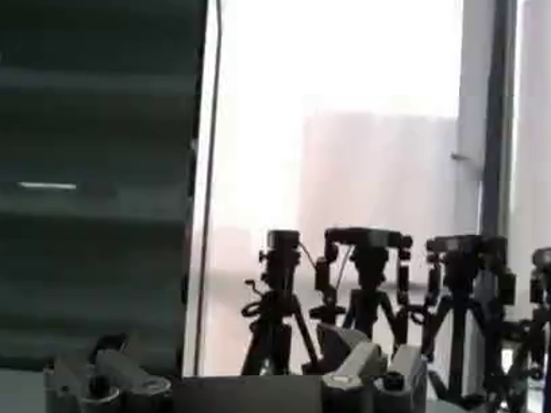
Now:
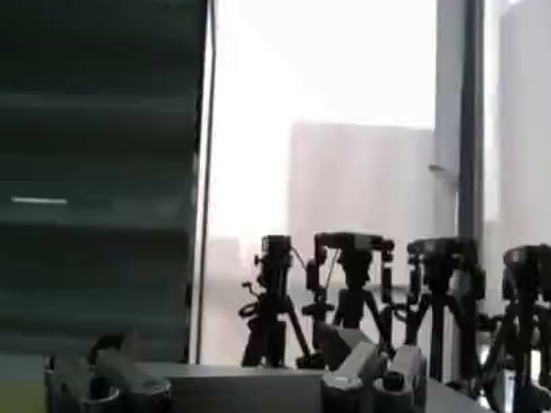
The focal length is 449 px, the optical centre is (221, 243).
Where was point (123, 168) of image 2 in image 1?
[121, 154]
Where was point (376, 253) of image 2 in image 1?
[392, 250]
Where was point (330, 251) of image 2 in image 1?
[341, 248]
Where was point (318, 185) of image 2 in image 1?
[330, 175]
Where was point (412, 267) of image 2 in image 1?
[431, 266]
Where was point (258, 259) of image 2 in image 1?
[263, 255]
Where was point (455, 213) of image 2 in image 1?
[478, 208]
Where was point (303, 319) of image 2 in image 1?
[310, 322]
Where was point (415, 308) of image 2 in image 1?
[433, 311]
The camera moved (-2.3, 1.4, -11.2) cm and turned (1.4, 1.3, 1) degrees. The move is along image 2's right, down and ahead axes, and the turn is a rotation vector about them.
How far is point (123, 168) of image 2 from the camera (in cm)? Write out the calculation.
Same point in image 1: (121, 154)
Lens distortion: small
Without the rotation = (121, 154) rotated by (-1.4, -1.3, -1) degrees = (109, 167)
Parallax in x = 109 - 123 = -14 px
Pixels from centre = 109 - 221 = -112 px
Depth = (focal length × move right - pixels from centre × move ahead) / parallax = (449 × (-2.3) - (-112) × (-11.2)) / (-14) = (-1032.7 - 1254.4) / (-14) = -2287.1 / (-14) = 163.4 cm
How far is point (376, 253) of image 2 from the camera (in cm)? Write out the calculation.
Same point in image 1: (392, 250)
Lens distortion: small
Without the rotation = (392, 250) rotated by (-1.4, -1.3, -1) degrees = (381, 258)
Parallax in x = 381 - 376 = 5 px, too small to triangulate
Estimated depth ≈ 145.4 cm
